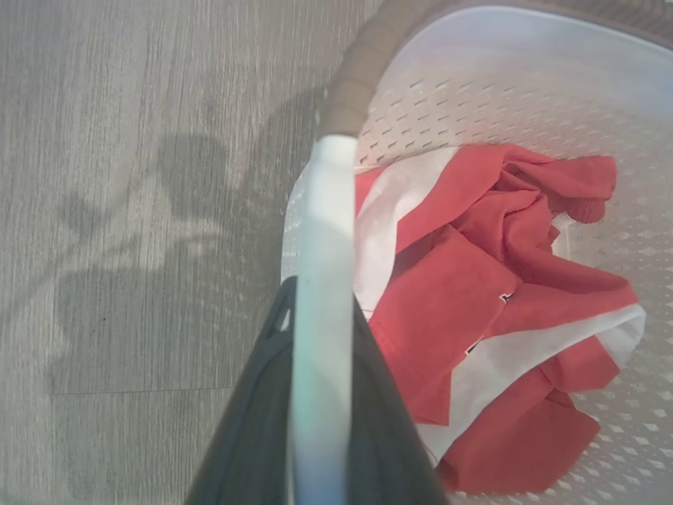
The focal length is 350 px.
Looking through the camera, the spot at pixel column 529, row 265 is about 193 mm away.
Between the spot at pixel column 149, row 238 and the white handle bar at pixel column 325, row 245, the one that comes first in depth is the white handle bar at pixel column 325, row 245.
The distance from the camera to the spot at pixel column 204, row 37 is 211 mm.
Measured from the camera, the spot at pixel column 548, row 368 is 199 mm away.
The scene depth at the spot at pixel column 507, row 250 is 200 mm.
